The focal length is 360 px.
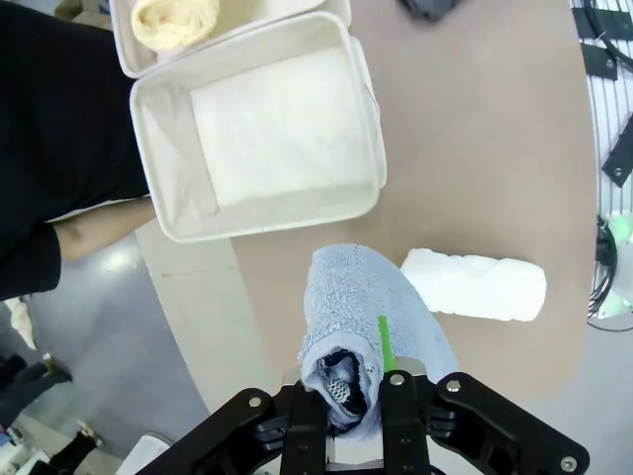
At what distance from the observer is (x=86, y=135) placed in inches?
18.13

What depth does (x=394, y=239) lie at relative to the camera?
1.719 ft

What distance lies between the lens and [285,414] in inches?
3.82

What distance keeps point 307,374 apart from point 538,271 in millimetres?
464

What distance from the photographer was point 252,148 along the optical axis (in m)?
0.517

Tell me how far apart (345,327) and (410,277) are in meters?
0.363

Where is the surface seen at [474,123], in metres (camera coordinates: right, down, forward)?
(0.218, -0.161, 0.439)

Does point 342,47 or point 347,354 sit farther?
point 342,47

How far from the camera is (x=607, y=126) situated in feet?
1.629

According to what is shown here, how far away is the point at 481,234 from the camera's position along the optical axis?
0.490 metres

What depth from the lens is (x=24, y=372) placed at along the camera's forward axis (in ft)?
7.499

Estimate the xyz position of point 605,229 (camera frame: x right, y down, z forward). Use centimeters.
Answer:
(57.3, -2.4, 54.0)

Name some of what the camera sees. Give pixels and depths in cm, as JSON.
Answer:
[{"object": "lavender-blue triangle towel", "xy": [369, 327], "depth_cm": 12.2}, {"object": "white roll", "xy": [474, 284], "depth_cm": 44.7}]

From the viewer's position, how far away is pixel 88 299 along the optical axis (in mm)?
2056

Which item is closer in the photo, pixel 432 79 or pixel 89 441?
pixel 432 79

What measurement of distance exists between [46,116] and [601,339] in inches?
67.99

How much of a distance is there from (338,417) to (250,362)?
1.853m

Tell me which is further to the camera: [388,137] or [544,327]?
[544,327]
